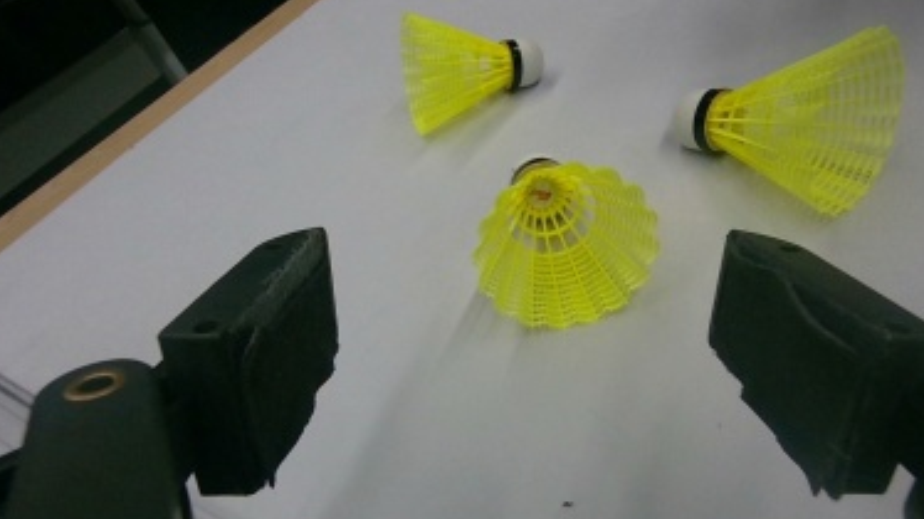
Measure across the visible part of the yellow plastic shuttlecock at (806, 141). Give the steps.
True size ≈ 5.8 cm
Edge pixels: (781, 71), (833, 212)
Size in the image = √((833 − 781)² + (212 − 71)²) = 150 px
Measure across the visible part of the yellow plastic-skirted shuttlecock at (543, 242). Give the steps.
True size ≈ 6.3 cm
Edge pixels: (483, 233), (652, 259)
Size in the image = √((652 − 483)² + (259 − 233)²) = 171 px
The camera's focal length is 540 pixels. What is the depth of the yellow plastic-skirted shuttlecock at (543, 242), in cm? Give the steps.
Distance = focal length × true size / size in the image = 540 × 6.3 / 171 = 19.9 cm
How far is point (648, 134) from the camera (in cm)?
26.8
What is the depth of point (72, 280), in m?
0.300
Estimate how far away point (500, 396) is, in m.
0.192
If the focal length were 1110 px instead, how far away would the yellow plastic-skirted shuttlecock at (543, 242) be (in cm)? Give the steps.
Distance = focal length × true size / size in the image = 1110 × 6.3 / 171 = 40.9 cm
